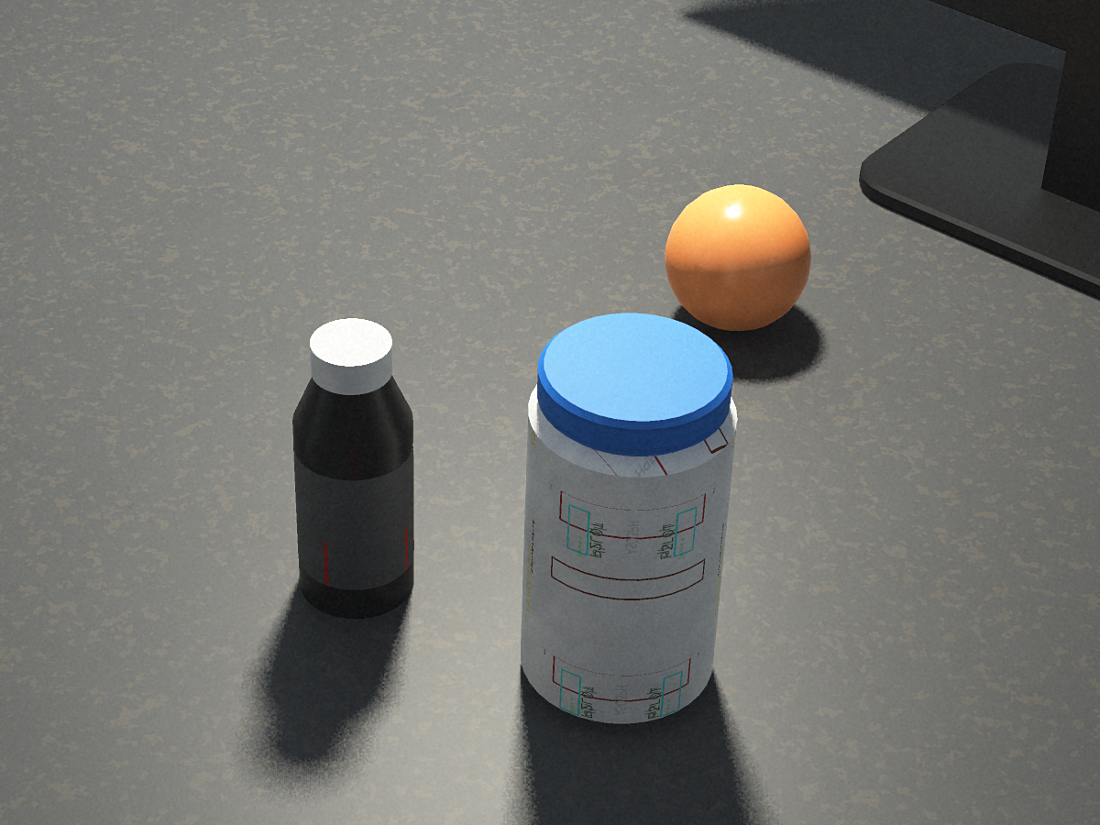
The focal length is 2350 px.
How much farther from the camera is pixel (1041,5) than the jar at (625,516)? ~34.3 cm
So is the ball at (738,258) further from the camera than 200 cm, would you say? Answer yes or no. no
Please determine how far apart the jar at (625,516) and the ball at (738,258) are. ~25.6 cm
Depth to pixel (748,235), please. ~102.9 cm
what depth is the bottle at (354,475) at ~86.7 cm
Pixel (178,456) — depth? ~98.7 cm
